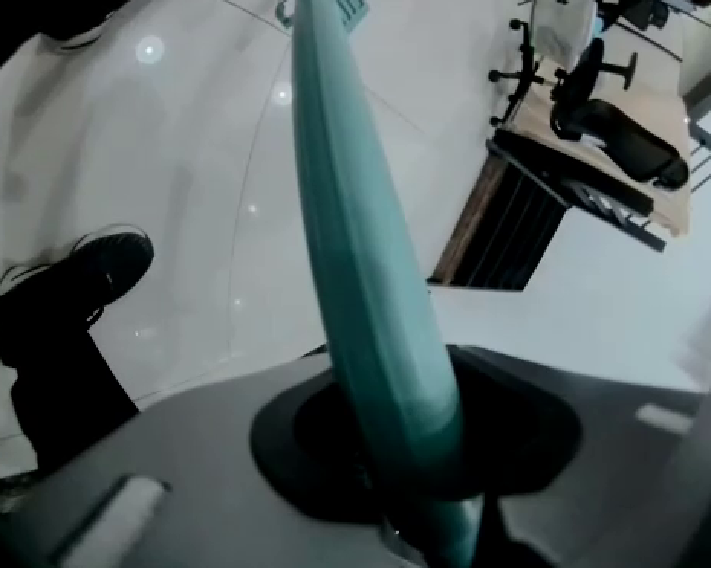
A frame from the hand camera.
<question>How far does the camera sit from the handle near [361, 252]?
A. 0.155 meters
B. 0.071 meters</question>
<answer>B</answer>
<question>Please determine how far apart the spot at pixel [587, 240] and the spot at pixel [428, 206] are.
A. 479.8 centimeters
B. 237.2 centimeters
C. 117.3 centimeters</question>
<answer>B</answer>
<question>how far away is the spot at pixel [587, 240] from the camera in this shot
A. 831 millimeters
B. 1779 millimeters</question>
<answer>B</answer>
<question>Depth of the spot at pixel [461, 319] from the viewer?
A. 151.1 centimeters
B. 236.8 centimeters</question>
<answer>B</answer>
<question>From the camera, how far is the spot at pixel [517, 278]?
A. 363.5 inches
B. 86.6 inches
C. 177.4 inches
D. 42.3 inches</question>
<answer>B</answer>
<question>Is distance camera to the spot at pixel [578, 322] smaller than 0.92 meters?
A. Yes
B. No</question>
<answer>B</answer>
